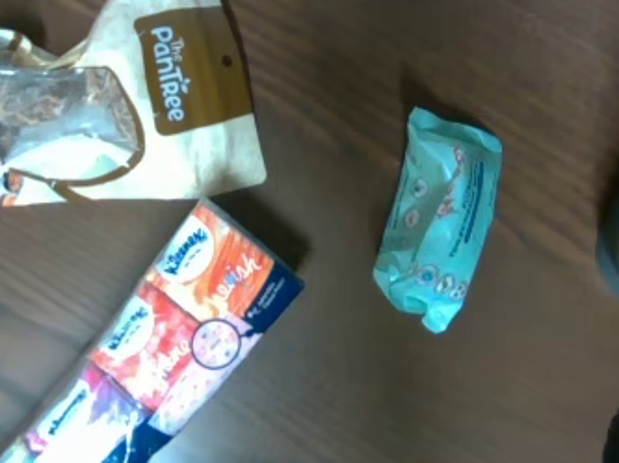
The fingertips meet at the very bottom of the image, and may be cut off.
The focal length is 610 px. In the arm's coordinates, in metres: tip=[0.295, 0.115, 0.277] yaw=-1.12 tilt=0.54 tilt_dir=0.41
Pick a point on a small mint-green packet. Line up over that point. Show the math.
Small mint-green packet: at (445, 207)
Where the gripper would land: (211, 326)
Gap right in the picture ≈ 0.131 m
Gap up in the picture ≈ 0.067 m
Picture right, in the arm's axes = (cos(yaw), sin(yaw)) = (cos(-1.12), sin(-1.12)) = (0.436, -0.900)
Picture up, in the arm's axes = (-sin(yaw), cos(yaw)) = (0.900, 0.436)
Move = gap right * picture right + gap up * picture up = 0.131 * (0.436, -0.900) + 0.067 * (0.900, 0.436) = (0.117, -0.089) m
New position = tip + move = (0.295, 0.115) + (0.117, -0.089) = (0.412, 0.026) m
Length of the move = sqrt(0.117^2 + (-0.089)^2) = 0.147 m
Lined up already (within 0.02 m)? 0.147 >= 0.02, so no
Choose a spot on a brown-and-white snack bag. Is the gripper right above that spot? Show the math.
Brown-and-white snack bag: at (114, 119)
Where the gripper would land: (211, 326)
Gap right in the picture ≈ -0.059 m
Gap up in the picture ≈ 0.120 m
Picture right, in the arm's axes = (cos(yaw), sin(yaw)) = (cos(-1.12), sin(-1.12)) = (0.436, -0.900)
Picture up, in the arm's axes = (-sin(yaw), cos(yaw)) = (0.900, 0.436)
Move = gap right * picture right + gap up * picture up = -0.059 * (0.436, -0.900) + 0.120 * (0.900, 0.436) = (0.082, 0.105) m
New position = tip + move = (0.295, 0.115) + (0.082, 0.105) = (0.377, 0.220) m
Length of the move = sqrt(0.082^2 + 0.105^2) = 0.133 m
Lined up (within 0.02 m)? 0.133 >= 0.02, so no
